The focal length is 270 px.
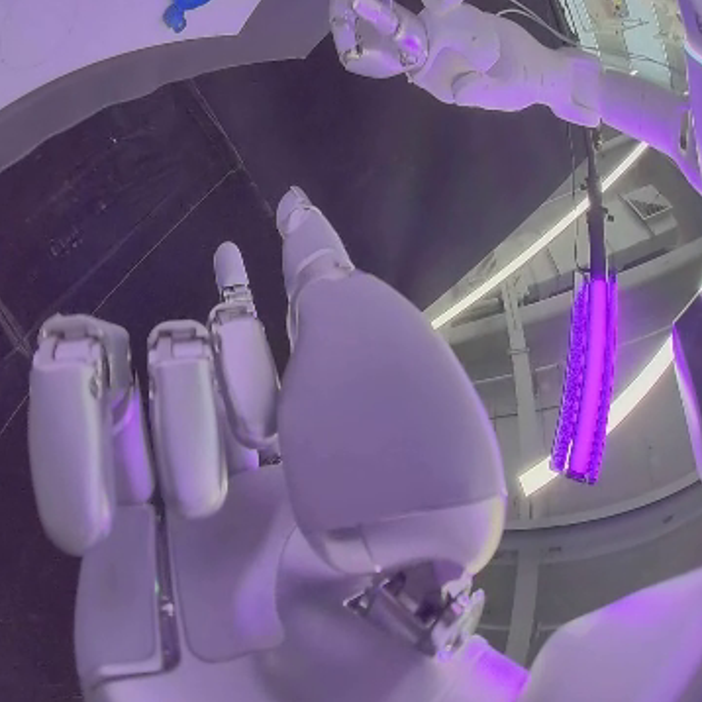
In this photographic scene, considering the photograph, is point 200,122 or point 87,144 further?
point 200,122

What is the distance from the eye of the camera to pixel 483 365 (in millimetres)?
2916

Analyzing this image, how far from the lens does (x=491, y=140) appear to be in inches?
35.65

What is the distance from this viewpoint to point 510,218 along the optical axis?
1.153 metres

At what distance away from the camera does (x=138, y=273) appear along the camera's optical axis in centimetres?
56.9

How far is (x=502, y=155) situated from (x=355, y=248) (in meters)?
0.763

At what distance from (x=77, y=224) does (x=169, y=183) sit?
0.305 metres

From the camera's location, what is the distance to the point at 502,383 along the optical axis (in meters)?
2.732

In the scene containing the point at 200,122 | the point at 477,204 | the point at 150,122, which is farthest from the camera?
the point at 477,204

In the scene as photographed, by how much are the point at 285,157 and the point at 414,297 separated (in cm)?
84.6

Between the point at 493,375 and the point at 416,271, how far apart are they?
2.077 meters

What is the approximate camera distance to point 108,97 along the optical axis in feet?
0.487

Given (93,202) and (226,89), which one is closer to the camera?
(93,202)

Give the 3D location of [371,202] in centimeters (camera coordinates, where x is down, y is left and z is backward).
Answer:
(-49.1, -9.8, -103.6)

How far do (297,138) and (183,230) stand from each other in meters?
0.501

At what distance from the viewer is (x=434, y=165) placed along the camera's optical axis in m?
0.964

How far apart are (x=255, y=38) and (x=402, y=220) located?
89.2 centimetres

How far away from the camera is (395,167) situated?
95.4 cm

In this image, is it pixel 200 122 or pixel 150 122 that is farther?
pixel 200 122

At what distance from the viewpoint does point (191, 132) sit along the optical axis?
63.3 centimetres

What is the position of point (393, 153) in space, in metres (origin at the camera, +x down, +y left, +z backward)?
(-0.608, -0.187, -0.918)

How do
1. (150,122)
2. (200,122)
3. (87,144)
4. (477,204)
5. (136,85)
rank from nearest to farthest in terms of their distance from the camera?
(136,85) < (87,144) < (150,122) < (200,122) < (477,204)

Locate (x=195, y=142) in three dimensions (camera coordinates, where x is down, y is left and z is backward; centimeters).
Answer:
(-55.3, 50.5, -65.4)
